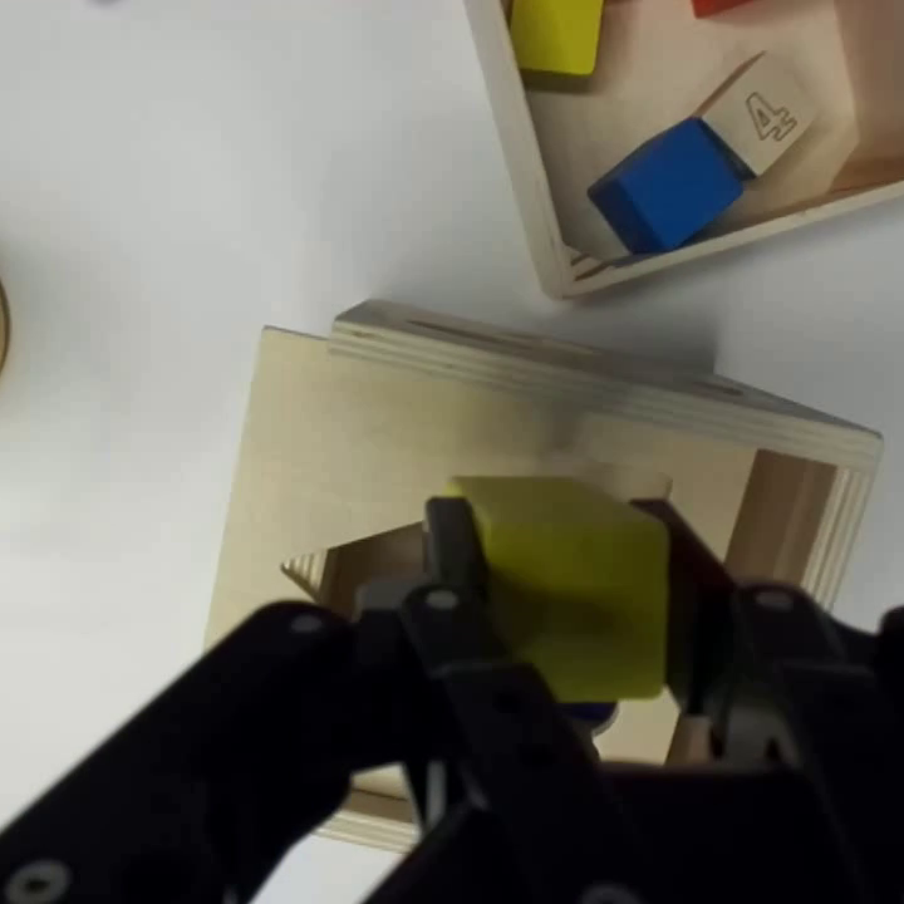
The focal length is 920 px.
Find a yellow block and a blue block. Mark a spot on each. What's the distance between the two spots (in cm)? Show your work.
Yellow block: at (575, 550), depth ≈ 14.2 cm
Blue block: at (669, 190), depth ≈ 29.3 cm
Offset in the image plane ≈ 11.7 cm
Depth offset = 29.3 - 14.2 = 15.1 cm
Total distance = sqrt(offset in the image plane^2 + depth offset^2) = sqrt(11.7^2 + 15.1^2) = 19.1 cm
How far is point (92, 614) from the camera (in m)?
0.400
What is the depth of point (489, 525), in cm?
14.4
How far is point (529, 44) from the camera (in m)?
0.310
